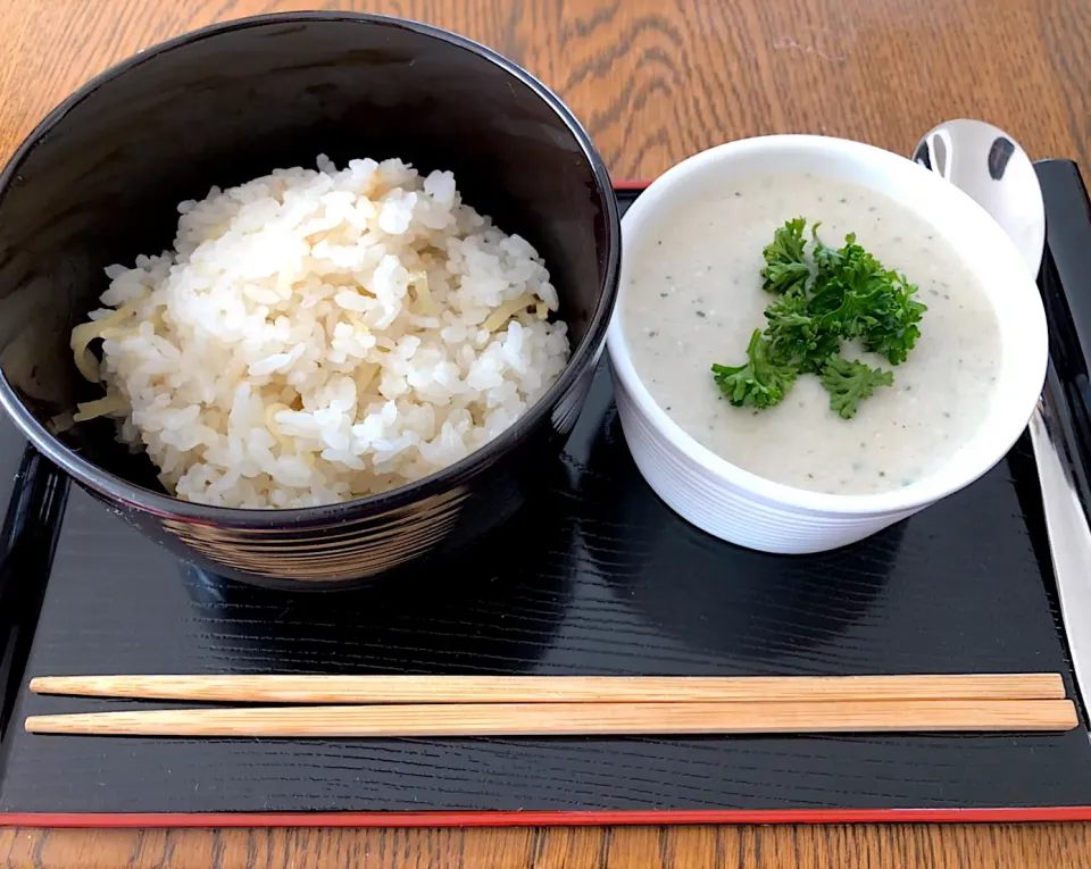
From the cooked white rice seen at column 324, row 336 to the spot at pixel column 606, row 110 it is 0.148 metres.
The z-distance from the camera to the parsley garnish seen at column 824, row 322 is 0.314 metres.
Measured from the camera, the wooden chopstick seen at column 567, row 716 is 0.300 metres away.
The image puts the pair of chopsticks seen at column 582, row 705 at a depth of 0.301 metres.
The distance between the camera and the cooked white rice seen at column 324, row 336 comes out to 0.305 metres.
